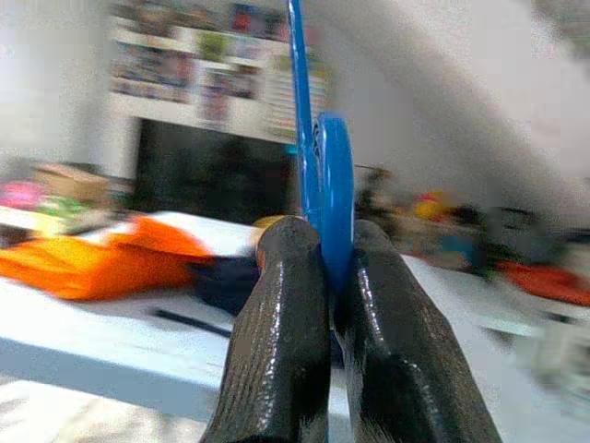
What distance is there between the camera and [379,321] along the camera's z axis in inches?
2.39

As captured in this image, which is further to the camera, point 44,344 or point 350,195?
point 44,344

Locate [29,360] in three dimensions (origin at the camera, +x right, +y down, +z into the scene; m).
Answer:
(-0.247, 0.134, 0.350)

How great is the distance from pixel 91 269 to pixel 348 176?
453mm

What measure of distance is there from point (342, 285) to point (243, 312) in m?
0.020

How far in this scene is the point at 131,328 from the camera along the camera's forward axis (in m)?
0.409

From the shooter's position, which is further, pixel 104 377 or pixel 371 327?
pixel 104 377

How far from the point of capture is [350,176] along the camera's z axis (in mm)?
78

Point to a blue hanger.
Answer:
(323, 161)

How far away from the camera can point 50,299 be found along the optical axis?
0.434m

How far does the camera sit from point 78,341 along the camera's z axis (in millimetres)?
368

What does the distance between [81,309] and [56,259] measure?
5.89 inches

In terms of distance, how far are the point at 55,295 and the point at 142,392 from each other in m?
0.188

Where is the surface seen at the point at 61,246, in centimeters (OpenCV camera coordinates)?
(-35.7, 4.6, 57.2)

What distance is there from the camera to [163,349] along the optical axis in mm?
383

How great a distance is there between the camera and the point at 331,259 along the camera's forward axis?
76 mm

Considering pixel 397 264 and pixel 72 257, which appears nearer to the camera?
pixel 397 264

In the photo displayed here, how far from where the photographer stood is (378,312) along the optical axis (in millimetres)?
62
